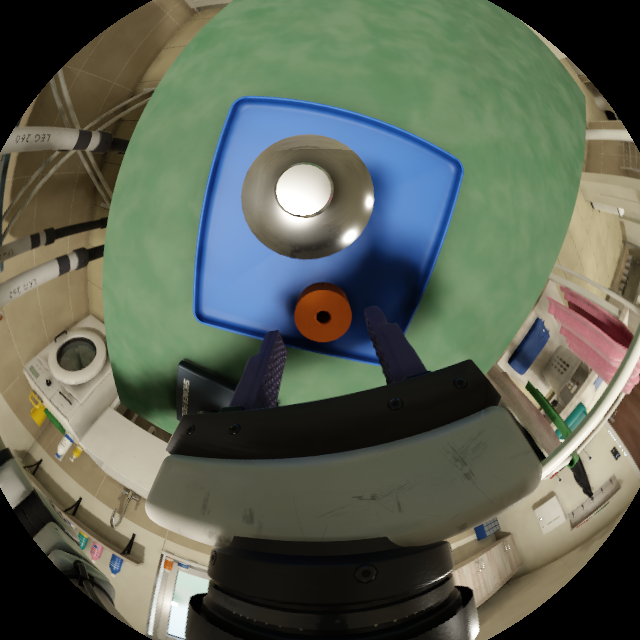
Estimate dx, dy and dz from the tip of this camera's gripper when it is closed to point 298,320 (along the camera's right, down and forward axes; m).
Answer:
(-0.020, -0.007, 0.020)

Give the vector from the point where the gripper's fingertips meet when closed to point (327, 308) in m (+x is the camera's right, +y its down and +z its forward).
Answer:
(0.003, -0.017, 0.016)

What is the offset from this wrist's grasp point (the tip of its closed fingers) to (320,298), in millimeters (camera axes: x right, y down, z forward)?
(-2, -24, 12)

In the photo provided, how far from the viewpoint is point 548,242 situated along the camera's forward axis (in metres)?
0.153

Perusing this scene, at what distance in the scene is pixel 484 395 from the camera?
45 millimetres

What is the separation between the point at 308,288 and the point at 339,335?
0.152ft

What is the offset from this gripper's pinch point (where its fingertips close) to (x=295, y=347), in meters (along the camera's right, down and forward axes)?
(-0.025, 0.018, 0.046)

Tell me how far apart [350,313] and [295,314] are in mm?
43

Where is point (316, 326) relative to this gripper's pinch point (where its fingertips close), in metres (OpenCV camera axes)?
(-0.005, -0.002, 0.023)

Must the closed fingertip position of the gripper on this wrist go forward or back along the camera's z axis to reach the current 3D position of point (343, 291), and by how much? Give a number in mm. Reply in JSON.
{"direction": "forward", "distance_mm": 32}

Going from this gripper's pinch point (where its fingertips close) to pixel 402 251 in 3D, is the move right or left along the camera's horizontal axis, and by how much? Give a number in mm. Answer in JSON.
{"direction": "right", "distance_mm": 67}

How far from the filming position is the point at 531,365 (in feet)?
3.138

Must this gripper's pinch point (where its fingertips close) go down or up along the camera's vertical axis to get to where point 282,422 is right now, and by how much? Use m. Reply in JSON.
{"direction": "down", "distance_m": 0.023}

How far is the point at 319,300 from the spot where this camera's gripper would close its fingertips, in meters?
0.026

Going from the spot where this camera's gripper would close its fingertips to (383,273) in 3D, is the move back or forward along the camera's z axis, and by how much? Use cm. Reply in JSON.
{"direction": "forward", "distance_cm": 2.5}

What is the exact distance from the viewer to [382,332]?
4.36 inches

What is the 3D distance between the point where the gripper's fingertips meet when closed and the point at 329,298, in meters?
0.027

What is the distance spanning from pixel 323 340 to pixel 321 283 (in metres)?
0.047

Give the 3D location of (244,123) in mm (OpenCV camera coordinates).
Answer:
(-61, -160, 118)

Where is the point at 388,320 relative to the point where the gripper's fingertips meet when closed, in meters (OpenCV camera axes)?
(0.062, -0.007, 0.045)
